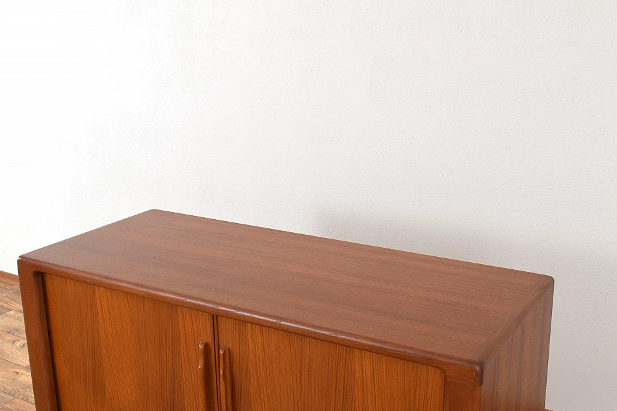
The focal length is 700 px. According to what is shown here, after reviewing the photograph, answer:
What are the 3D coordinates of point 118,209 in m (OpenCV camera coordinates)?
(-0.77, 0.01, 2.88)

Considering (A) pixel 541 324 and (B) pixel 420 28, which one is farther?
(B) pixel 420 28

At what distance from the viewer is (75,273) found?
1652mm

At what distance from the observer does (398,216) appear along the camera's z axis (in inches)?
87.3

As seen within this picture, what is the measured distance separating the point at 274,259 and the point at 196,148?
100 centimetres

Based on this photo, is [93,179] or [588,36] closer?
[588,36]

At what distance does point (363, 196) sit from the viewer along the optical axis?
2.27 m

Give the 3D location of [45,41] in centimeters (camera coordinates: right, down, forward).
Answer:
(-105, -65, 284)

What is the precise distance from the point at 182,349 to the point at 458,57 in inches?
43.8

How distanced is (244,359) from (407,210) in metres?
0.90

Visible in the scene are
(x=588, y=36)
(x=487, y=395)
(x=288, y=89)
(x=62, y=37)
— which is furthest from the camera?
(x=62, y=37)

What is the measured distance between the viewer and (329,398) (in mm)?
1386

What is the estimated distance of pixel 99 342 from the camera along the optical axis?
1.70 metres

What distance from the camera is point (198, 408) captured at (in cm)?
157

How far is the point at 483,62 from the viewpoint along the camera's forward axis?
1.95 meters

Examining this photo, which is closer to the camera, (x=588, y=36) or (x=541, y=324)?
(x=541, y=324)

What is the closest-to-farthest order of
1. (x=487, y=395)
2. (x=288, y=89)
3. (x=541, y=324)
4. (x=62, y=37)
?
(x=487, y=395) → (x=541, y=324) → (x=288, y=89) → (x=62, y=37)

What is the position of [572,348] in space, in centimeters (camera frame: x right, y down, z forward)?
(78, 42, 203)

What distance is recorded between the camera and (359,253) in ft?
5.70

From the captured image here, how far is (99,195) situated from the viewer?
9.54 ft

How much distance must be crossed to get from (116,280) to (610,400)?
4.71 ft

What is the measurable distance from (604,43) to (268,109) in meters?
1.10

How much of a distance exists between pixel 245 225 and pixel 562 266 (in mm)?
917
